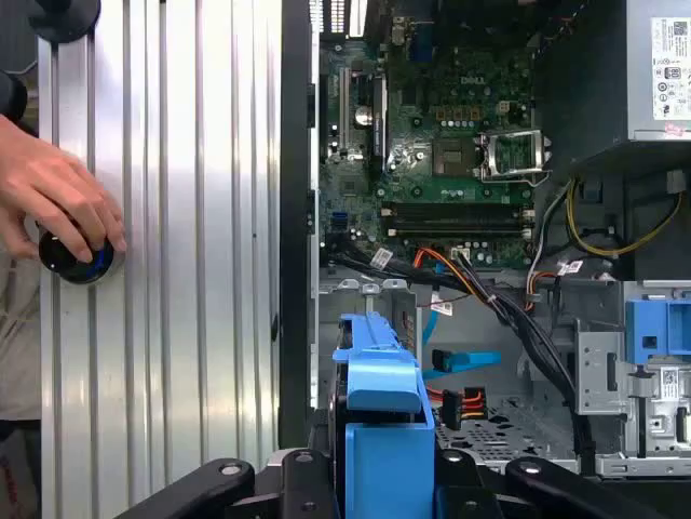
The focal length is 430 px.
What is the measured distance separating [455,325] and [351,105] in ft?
0.86

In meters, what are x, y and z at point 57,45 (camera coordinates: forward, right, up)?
(0.474, -0.319, 0.244)

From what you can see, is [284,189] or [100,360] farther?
[100,360]

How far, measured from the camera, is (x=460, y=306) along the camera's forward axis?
1.550ft

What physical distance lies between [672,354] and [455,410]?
0.16 meters

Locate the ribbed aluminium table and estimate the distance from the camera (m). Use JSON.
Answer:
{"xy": [195, 270], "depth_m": 0.469}

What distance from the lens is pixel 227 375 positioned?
46.8 centimetres

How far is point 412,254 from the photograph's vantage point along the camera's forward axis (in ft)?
1.46

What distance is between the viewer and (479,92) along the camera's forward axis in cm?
45.8

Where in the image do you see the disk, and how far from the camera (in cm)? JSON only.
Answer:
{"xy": [383, 399], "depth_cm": 10.4}

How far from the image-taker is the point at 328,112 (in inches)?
17.73

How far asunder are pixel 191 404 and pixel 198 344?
6.6cm

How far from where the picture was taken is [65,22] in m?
0.46

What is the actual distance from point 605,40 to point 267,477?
409 mm

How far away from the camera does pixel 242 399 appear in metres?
0.47

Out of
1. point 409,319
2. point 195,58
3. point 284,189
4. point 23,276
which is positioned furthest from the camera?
point 23,276

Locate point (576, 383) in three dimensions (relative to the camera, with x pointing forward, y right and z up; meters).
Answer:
(0.315, 0.173, -0.088)

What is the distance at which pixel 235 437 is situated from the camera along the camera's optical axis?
1.534ft

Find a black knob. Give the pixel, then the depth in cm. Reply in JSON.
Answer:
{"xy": [72, 262], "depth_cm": 41.7}

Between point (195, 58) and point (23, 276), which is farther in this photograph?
point (23, 276)
